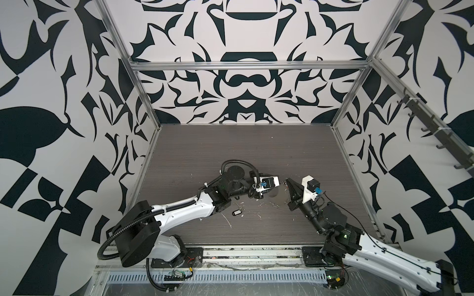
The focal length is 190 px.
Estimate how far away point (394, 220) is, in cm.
81.3
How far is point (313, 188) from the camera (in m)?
0.573
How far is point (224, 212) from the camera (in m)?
0.876
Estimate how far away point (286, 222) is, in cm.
85.9
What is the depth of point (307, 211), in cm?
62.1
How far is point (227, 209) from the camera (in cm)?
88.9
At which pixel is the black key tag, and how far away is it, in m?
(235, 213), 0.870 m
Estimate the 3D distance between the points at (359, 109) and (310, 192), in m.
0.734
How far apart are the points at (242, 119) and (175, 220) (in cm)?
87.7
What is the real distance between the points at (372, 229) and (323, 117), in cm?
69.7
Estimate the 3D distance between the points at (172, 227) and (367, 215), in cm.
88.3
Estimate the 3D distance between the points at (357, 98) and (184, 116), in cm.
105.0
